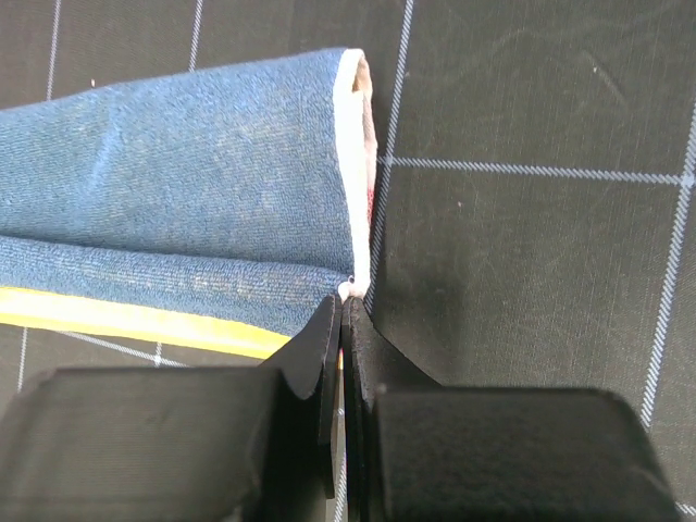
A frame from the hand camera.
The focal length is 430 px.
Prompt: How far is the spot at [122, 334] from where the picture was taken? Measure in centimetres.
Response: Roughly 21.4 cm from the viewpoint.

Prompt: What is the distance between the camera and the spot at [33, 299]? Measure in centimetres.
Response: Close to 22.1 cm.

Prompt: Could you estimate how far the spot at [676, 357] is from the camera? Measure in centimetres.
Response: I'd say 14.1 cm.

